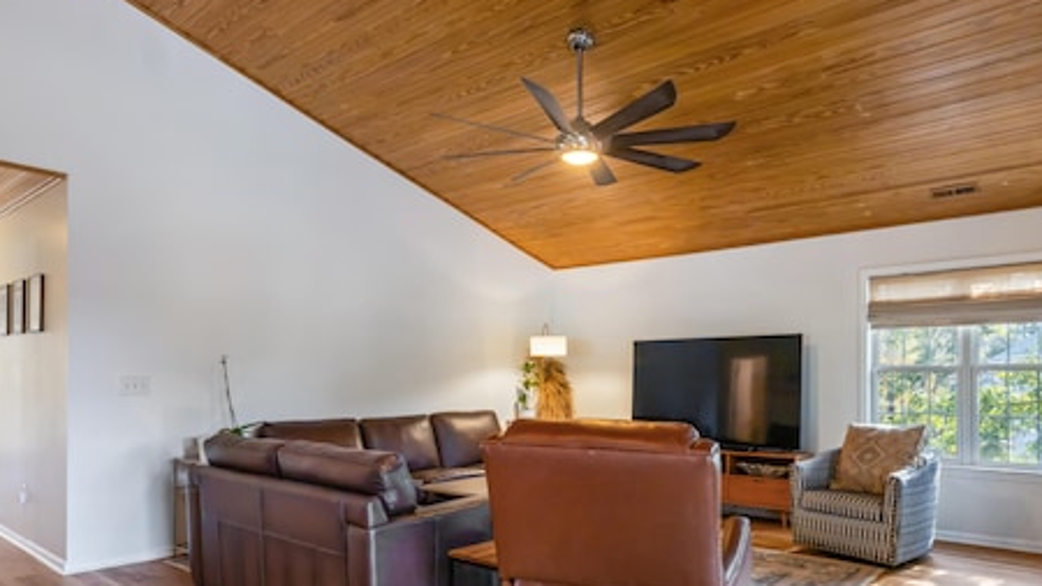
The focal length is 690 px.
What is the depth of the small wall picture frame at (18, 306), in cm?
497.3
